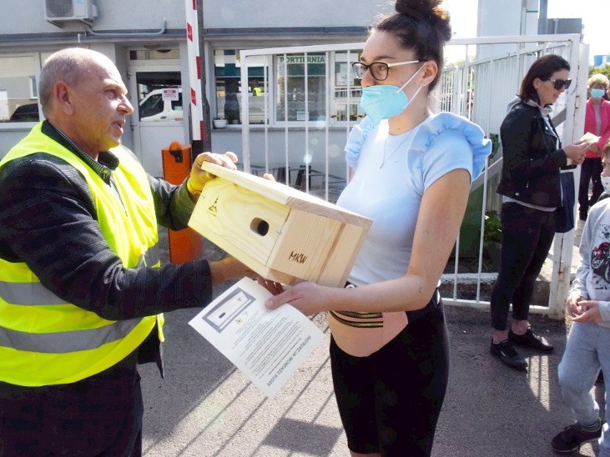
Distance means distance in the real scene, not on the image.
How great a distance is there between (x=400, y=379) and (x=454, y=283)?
3.10 metres

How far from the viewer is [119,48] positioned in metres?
10.4

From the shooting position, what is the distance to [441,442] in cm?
287

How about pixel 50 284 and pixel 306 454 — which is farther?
pixel 306 454

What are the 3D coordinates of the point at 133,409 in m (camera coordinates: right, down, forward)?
(-0.55, 0.58, 1.82)

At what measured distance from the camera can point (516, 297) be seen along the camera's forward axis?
380cm

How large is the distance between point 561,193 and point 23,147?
3144mm

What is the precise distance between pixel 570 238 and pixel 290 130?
22.1ft

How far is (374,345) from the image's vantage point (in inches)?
68.1

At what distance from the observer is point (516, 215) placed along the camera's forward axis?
11.6 feet

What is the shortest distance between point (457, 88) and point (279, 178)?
381 centimetres

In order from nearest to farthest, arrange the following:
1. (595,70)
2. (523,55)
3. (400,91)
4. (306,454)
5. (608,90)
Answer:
1. (400,91)
2. (306,454)
3. (523,55)
4. (608,90)
5. (595,70)

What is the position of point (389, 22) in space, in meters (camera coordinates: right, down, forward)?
(0.26, -0.62, 1.71)

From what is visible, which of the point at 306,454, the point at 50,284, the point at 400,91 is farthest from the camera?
the point at 306,454

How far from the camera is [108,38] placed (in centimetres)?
999

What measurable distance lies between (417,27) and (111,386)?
1417 mm

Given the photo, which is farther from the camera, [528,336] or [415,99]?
[528,336]

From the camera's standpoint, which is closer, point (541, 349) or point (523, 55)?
point (541, 349)

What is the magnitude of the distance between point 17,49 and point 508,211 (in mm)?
10214

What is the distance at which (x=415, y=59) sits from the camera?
5.56 feet

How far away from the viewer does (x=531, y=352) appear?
382cm

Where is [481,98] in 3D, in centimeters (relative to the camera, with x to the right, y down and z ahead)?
(218, -161, 698)

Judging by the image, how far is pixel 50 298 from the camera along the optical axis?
61.0 inches
